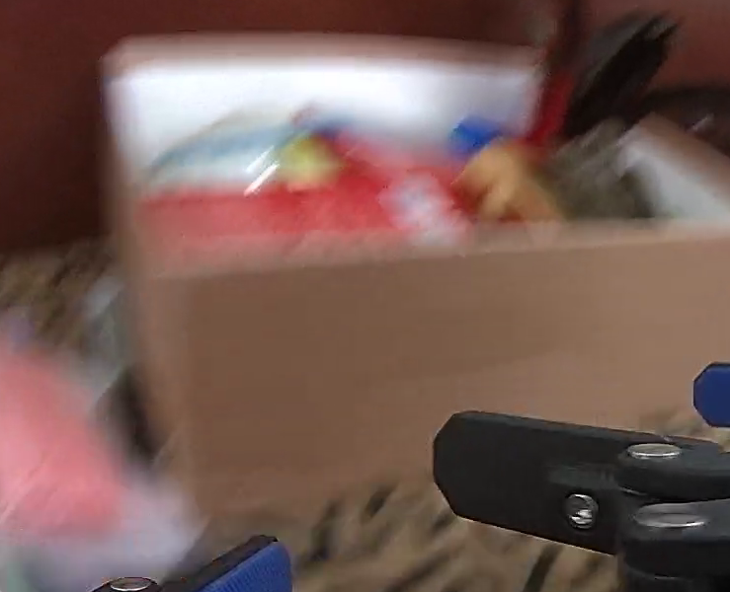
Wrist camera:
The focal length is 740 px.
camera-to-point (231, 202) distance	0.301m
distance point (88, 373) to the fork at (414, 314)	no fork in this image
